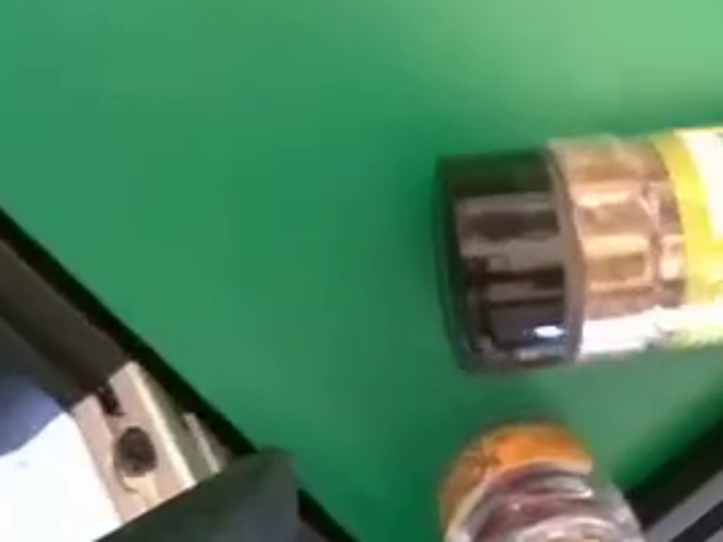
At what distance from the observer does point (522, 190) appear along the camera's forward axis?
0.174 metres

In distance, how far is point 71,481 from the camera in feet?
0.736

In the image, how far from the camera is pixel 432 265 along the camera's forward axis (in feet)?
0.670

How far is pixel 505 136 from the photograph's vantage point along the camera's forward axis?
7.77 inches

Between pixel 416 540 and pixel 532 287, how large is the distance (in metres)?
0.086

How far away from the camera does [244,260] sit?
0.668ft

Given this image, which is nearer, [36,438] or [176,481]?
[176,481]

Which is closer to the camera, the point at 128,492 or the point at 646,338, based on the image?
the point at 646,338

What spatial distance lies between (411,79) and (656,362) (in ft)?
0.299

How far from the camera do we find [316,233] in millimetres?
203

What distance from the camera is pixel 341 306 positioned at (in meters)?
0.207

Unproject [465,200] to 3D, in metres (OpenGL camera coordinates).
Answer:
(0.021, 0.014, -0.175)

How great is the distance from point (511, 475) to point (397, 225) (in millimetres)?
62

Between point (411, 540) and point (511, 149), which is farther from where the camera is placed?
point (411, 540)

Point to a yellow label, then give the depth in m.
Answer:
[708, 233], 0.168 m

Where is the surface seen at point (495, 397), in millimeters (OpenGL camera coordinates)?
(33, -31, -213)

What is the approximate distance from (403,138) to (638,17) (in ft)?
0.191

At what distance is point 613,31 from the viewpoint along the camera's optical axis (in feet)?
0.628
